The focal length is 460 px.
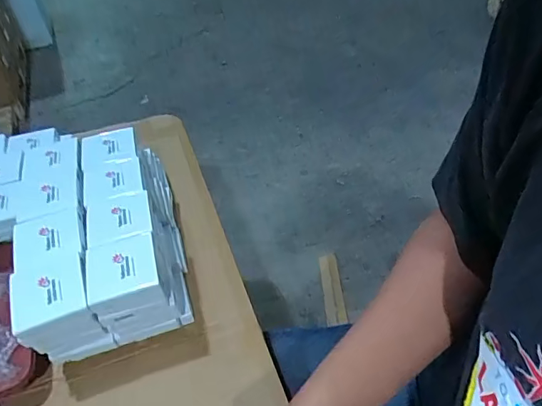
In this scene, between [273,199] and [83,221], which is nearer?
[83,221]

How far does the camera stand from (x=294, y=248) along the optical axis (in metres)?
1.655

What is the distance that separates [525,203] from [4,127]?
1.891 m

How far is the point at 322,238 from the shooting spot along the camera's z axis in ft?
5.630

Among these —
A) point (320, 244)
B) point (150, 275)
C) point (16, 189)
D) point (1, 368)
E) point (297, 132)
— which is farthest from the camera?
point (297, 132)

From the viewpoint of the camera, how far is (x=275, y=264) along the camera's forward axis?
1.614 metres

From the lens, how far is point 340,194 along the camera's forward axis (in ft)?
5.863

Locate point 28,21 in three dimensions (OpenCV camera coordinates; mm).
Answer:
(-1049, -785, 2013)

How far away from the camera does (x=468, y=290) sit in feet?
1.375

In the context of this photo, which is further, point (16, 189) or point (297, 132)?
point (297, 132)

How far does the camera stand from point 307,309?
154.1cm

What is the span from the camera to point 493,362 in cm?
33.2

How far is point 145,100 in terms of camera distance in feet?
7.768

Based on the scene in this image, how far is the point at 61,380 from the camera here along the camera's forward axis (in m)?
0.613

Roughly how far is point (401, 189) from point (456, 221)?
1.653m

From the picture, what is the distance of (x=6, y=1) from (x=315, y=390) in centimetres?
213.3

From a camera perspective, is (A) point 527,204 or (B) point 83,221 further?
(B) point 83,221

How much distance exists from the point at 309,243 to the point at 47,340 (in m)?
1.207

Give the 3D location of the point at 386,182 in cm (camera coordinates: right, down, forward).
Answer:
(50.5, -8.9, 200.6)

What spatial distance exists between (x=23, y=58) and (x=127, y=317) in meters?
1.602

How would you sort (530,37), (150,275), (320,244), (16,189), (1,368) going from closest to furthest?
(530,37), (150,275), (1,368), (16,189), (320,244)

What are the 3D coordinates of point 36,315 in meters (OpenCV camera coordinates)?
(-0.266, 0.128, 0.527)

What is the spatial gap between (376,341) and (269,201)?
1396 millimetres
